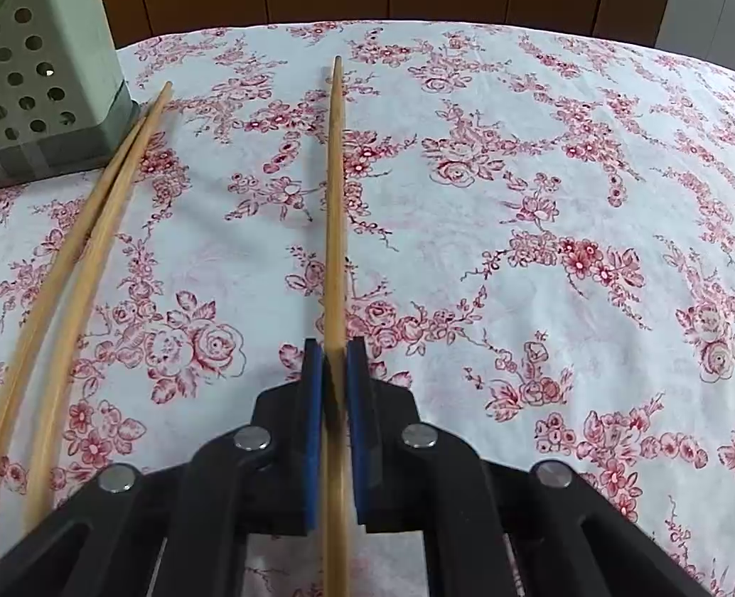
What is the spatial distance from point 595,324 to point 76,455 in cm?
18.0

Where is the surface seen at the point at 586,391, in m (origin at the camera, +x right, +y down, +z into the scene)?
(0.072, 0.032, 0.129)

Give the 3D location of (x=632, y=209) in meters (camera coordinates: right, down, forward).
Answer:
(0.128, -0.039, 0.179)

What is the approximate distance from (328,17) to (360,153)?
1.240m

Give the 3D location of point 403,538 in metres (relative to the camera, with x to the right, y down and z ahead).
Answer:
(0.011, 0.065, 0.105)

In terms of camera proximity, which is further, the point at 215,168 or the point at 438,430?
the point at 215,168

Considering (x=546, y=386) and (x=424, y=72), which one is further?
(x=424, y=72)

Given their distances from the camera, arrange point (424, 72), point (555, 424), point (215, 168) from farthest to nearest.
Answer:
1. point (424, 72)
2. point (215, 168)
3. point (555, 424)

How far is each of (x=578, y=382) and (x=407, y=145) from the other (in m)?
0.129

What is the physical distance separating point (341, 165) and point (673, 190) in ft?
0.587

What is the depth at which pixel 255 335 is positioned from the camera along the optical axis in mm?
137

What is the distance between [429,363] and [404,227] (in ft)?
0.185

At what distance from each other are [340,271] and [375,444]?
0.077 m

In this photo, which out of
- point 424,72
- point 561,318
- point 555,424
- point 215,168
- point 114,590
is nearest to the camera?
point 114,590

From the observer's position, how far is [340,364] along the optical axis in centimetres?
12.7

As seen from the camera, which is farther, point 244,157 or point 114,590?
point 244,157

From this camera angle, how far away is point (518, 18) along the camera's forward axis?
120.2 cm

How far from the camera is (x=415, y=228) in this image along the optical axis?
0.165m

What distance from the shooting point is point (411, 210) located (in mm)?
171

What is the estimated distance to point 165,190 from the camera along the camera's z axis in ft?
0.565

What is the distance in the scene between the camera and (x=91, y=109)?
158mm

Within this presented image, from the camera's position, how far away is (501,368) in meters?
0.134

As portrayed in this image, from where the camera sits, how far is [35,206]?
0.165 meters
